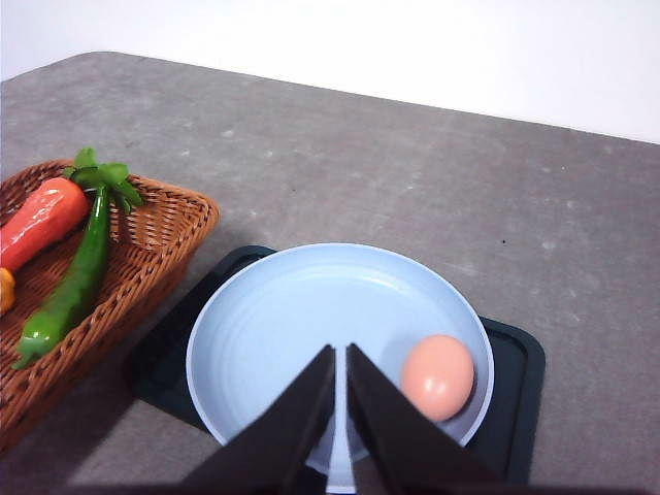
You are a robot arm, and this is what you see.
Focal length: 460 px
[request] Give the depth of the plate at 300,330 relative to the camera. (Unit: centimeters) Just the number.
[reply] 35.0
[request] Point to the egg.
[reply] 438,376
[request] distance from the tray at 510,414 to the spot at 438,159? (Unit: centimeters) Just the number.
[reply] 34.6
